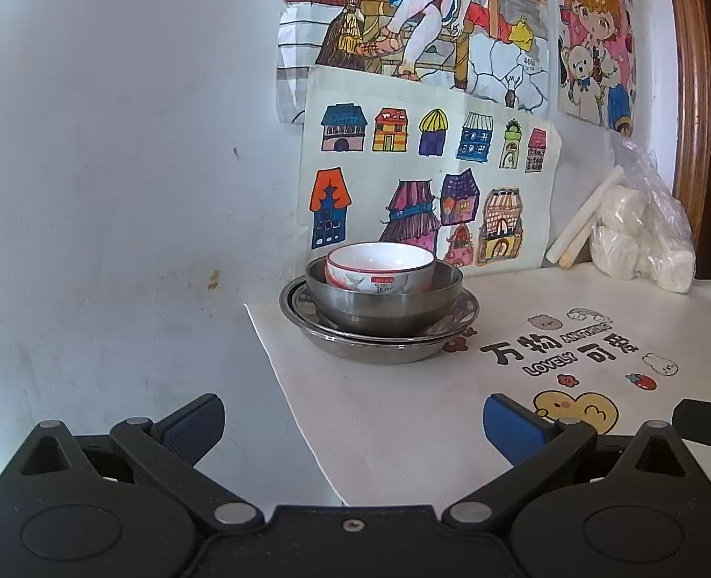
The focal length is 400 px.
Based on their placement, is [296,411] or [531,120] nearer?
[296,411]

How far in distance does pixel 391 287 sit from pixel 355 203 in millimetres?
148

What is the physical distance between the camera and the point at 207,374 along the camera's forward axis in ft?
1.322

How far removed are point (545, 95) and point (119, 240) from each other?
551 mm

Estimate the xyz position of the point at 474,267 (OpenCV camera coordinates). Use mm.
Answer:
(155, -28, 507)

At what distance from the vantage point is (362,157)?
394mm

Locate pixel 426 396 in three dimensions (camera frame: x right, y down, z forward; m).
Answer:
(0.049, 0.074, 0.268)

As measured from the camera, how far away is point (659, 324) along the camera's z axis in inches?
15.39

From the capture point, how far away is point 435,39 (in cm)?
37.7

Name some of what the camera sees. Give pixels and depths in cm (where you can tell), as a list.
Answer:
- white ceramic bowl (379, 268)
- steel bowl (385, 301): 28.4 cm

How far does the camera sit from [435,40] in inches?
14.84

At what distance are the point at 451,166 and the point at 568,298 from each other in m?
0.219

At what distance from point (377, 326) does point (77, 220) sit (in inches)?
11.15

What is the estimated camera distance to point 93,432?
0.363m

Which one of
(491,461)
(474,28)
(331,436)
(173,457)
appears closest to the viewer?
(173,457)

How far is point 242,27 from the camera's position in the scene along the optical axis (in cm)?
30.0

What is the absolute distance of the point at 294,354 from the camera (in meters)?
0.311

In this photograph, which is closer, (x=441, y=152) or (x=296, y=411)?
(x=296, y=411)
